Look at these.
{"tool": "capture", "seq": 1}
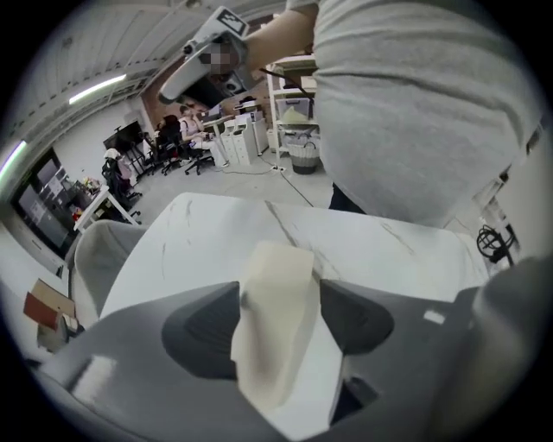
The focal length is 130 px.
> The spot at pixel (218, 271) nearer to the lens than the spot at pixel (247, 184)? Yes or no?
Yes.
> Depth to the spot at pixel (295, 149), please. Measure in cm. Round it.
140 cm.
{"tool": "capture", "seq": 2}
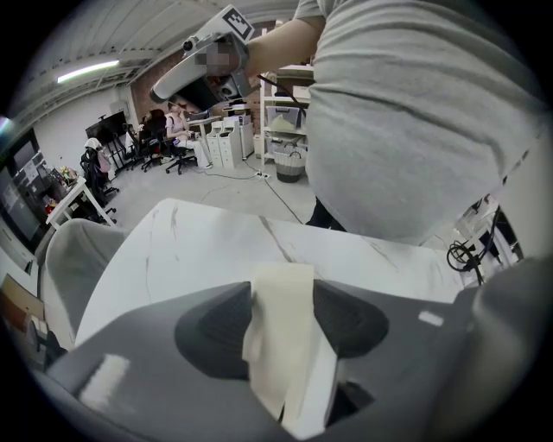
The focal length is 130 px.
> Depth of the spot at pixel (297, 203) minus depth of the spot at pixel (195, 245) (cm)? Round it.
132 cm.
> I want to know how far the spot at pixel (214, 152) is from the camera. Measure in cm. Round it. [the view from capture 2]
188 cm.
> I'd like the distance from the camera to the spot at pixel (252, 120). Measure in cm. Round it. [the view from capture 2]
213 cm.
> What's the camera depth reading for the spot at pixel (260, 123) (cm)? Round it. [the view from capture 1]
199 cm.
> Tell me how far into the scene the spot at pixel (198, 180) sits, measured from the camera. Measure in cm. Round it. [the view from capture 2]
175 cm.
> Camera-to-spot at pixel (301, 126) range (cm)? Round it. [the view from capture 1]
162 cm.
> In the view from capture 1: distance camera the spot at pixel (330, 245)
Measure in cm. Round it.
16 cm.
